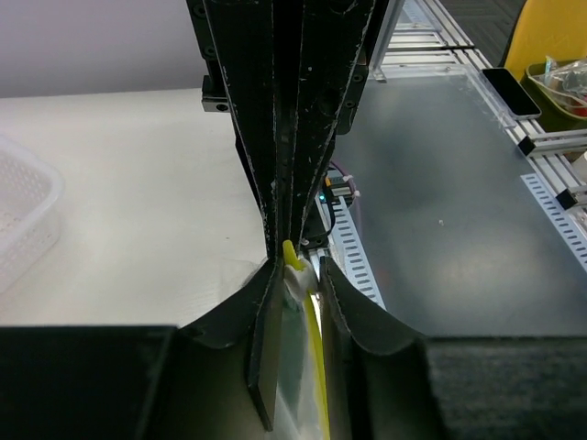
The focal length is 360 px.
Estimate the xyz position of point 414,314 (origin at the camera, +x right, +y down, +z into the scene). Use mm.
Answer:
(155, 126, 476)

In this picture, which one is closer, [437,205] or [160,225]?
[160,225]

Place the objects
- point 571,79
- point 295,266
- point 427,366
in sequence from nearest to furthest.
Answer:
point 427,366
point 295,266
point 571,79

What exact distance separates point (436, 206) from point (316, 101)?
1.640ft

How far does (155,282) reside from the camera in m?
0.451

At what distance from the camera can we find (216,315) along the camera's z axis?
0.087 metres

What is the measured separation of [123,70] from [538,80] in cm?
128.5

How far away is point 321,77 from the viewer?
12.2 centimetres

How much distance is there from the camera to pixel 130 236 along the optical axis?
0.480 m

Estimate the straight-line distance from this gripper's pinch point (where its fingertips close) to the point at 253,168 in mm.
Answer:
45

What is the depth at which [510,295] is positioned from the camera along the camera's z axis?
20.08 inches

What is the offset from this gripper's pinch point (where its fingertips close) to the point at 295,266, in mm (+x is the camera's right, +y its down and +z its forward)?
(-2, 0, 5)

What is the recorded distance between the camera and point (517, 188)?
626 millimetres

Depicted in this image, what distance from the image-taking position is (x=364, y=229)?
0.536 metres

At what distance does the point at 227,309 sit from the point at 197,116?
0.580 m

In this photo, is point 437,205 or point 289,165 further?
point 437,205

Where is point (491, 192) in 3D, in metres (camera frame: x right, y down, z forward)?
(0.331, -0.047, 0.610)

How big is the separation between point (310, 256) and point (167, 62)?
0.444 meters

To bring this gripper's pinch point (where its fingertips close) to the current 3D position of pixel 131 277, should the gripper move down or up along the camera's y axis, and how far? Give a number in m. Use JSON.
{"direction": "down", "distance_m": 0.053}

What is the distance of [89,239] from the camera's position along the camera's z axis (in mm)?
469

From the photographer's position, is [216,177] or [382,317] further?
[216,177]

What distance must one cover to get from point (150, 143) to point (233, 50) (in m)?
0.506

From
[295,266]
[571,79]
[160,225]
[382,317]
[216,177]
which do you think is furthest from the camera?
[571,79]

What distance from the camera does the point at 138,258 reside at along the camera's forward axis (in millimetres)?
465

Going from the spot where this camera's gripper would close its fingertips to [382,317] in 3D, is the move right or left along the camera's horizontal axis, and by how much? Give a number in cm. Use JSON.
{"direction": "right", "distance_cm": 1.9}

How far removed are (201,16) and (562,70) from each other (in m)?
1.492

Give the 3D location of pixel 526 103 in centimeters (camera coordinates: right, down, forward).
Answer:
(48.4, -24.9, 74.9)
